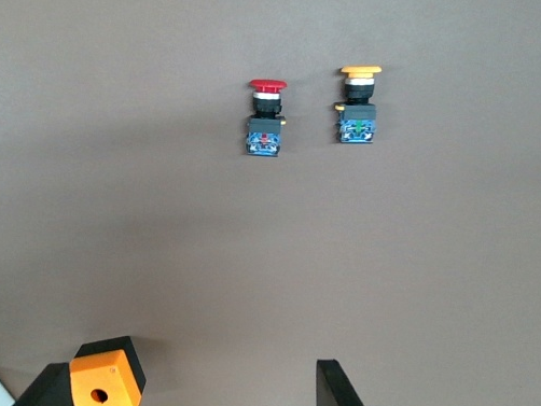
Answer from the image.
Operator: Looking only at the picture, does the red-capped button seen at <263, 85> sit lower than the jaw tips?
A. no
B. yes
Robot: A. no
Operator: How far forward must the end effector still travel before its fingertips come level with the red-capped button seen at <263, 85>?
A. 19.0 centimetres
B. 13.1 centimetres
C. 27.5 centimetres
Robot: C. 27.5 centimetres
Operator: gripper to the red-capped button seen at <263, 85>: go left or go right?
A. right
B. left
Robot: A. right
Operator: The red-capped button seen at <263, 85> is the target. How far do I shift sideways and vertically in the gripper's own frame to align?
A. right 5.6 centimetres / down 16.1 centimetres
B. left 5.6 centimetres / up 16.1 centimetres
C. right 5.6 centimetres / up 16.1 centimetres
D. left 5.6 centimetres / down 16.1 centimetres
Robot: C. right 5.6 centimetres / up 16.1 centimetres
